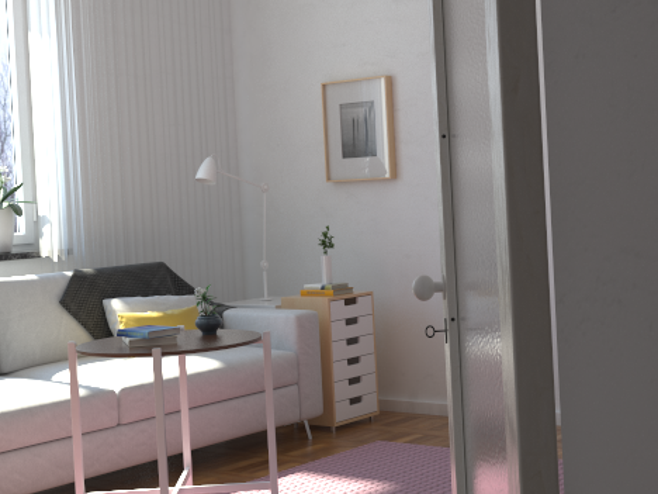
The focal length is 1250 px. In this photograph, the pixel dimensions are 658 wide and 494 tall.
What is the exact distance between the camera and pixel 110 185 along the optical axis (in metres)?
6.26

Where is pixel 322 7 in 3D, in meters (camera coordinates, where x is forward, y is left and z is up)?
(6.58, 0.03, 1.27)

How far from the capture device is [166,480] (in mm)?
3937

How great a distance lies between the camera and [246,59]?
6962 mm

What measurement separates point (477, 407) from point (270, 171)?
604cm

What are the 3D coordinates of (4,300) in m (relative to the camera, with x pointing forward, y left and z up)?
(5.46, 1.39, -0.23)

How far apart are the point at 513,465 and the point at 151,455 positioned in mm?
4518

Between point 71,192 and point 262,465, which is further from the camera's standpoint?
point 71,192

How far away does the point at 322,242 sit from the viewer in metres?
6.15

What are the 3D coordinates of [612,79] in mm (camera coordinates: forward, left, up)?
(593, -137, 81)

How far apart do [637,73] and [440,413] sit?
575cm

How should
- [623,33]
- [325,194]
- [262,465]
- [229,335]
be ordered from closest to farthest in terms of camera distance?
[623,33], [229,335], [262,465], [325,194]

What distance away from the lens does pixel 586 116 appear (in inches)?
23.8

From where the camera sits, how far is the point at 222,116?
6856mm

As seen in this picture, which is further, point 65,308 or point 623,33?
point 65,308

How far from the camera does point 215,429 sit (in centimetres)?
530

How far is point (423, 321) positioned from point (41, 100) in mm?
2152

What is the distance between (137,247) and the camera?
6.38 m

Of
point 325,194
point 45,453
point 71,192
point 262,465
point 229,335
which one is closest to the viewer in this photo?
point 229,335

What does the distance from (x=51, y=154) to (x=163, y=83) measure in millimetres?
828

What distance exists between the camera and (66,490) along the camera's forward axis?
16.8 ft

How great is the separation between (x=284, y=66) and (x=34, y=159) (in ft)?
4.69

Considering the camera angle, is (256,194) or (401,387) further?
(256,194)
